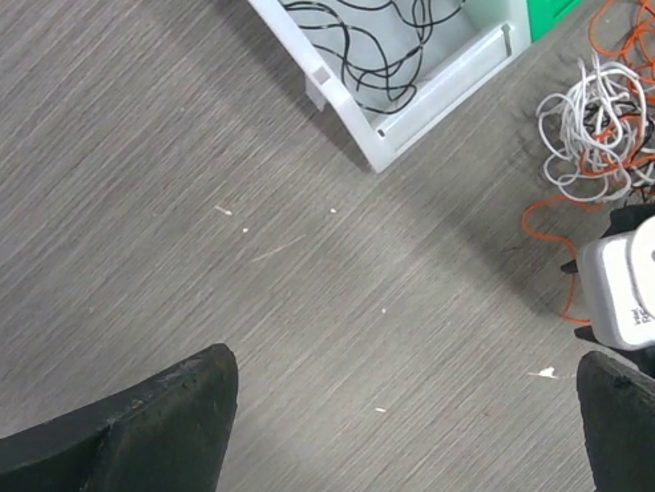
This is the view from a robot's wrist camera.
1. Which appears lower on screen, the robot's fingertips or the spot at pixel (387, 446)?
the spot at pixel (387, 446)
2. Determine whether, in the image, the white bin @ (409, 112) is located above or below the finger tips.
above
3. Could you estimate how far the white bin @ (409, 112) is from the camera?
0.321 m
